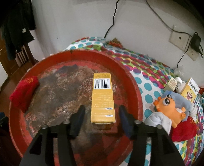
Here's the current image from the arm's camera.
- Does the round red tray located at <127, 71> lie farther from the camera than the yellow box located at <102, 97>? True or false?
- True
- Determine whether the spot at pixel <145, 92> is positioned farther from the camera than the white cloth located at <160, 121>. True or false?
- True
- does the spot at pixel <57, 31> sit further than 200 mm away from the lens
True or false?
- True
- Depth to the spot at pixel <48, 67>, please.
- Roughly 222 mm.
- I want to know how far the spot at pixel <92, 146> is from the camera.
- Close to 104 mm.
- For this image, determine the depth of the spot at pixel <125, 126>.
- The camera is 78 mm from the spot at pixel <125, 126>.
